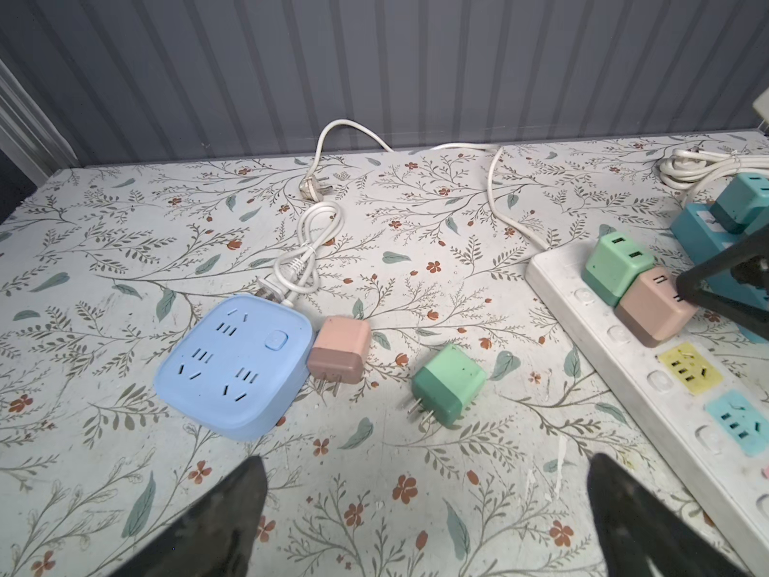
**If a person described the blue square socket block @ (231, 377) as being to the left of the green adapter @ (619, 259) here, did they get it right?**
yes

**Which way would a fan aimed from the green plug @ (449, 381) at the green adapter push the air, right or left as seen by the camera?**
right

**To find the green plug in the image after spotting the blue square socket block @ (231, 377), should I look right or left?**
right

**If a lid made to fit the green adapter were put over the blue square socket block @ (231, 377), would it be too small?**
yes

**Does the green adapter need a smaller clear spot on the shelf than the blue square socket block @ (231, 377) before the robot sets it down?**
yes

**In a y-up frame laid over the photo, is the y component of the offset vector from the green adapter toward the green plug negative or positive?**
negative

